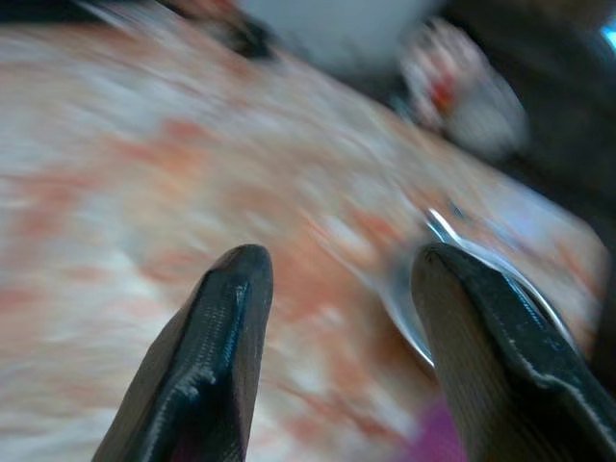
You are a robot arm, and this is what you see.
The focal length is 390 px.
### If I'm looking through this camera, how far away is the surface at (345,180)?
49.0 centimeters

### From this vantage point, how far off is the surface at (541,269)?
44.8 centimeters

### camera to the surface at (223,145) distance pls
49.0 centimeters

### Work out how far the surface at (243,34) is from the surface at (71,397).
78.0 centimeters

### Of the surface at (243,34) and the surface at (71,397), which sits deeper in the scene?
the surface at (243,34)

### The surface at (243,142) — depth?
50.4 centimeters

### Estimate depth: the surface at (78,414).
23.8 centimeters

